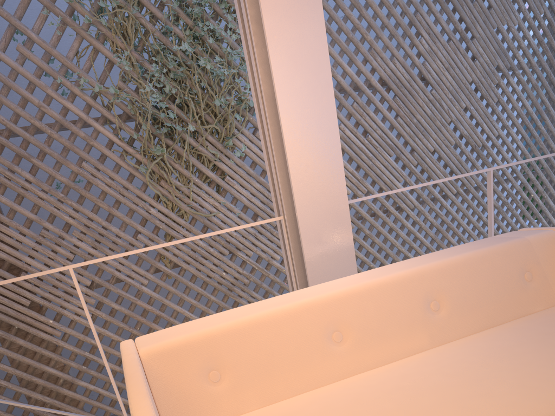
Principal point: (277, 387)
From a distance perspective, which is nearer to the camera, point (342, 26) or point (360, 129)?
point (342, 26)

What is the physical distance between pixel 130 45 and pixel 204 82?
0.38 metres

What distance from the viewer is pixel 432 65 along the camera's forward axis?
2968mm

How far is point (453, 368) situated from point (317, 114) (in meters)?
0.74

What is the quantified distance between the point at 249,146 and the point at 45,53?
106cm

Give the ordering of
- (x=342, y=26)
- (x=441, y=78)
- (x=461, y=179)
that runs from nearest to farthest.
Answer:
(x=342, y=26), (x=441, y=78), (x=461, y=179)

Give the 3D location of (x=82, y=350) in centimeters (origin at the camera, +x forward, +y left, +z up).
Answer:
(246, 107, 20)

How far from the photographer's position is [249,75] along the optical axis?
44.7 inches

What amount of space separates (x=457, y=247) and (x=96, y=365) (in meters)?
3.56

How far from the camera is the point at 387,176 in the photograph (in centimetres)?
304

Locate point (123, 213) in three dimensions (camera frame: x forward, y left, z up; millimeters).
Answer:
(3660, 1261, 1425)

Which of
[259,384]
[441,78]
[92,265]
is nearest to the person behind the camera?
[259,384]

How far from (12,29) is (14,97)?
1.43m

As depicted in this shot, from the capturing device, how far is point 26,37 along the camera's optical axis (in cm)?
312

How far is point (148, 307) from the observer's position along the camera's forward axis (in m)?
2.55

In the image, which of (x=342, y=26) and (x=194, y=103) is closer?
(x=194, y=103)

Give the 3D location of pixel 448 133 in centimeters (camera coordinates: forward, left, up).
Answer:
(317, -121, 180)

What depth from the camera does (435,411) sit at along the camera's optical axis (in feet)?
2.07

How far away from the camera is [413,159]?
10.1 feet

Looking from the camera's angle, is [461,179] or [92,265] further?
[92,265]

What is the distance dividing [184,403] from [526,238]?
2.63ft

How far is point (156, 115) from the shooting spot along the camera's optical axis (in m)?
2.29

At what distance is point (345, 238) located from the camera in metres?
1.20
